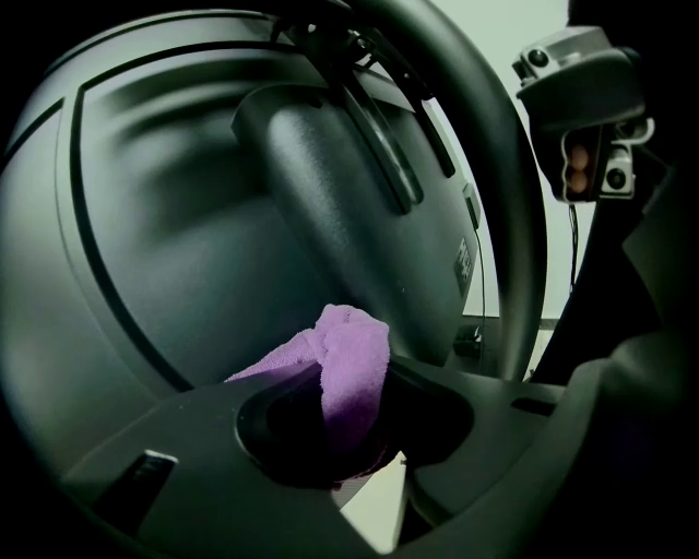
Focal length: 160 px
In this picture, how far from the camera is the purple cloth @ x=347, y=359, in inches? 2.5 in.
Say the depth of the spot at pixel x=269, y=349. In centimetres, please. 9.1 cm.
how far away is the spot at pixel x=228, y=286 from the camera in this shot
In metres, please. 0.082 m.
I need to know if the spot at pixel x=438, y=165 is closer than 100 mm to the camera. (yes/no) No.
